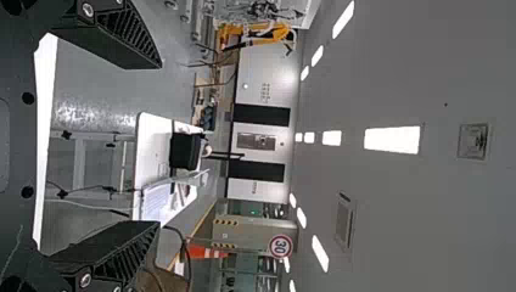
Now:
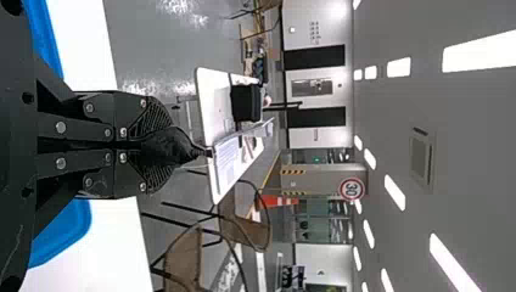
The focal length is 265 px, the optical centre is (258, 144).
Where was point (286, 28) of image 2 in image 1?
[240, 84]
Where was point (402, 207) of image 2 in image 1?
[325, 269]
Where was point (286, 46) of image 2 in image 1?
[237, 100]
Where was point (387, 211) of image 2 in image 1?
[312, 272]
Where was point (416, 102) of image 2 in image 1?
[343, 171]
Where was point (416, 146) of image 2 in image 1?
[341, 210]
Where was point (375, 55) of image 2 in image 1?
[315, 123]
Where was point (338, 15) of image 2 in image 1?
[288, 82]
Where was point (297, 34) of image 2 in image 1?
[249, 91]
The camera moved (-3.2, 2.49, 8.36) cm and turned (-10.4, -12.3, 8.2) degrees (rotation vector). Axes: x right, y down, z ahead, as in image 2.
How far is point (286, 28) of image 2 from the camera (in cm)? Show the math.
Match in image 1: (240, 84)
Lens distortion: small
Corrected for the turn = (240, 84) rotated by (10.4, 12.3, -8.2) degrees = (285, 29)
Disparity in x = 285 − 286 = -1 px, too small to triangulate
Depth ≈ 871.3 cm
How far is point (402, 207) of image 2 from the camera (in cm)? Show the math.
Match in image 1: (325, 269)
Lens distortion: small
Corrected for the turn = (325, 269) rotated by (10.4, 12.3, -8.2) degrees = (398, 207)
Disparity in x = 398 − 402 = -4 px, too small to triangulate
Depth ≈ 463.5 cm
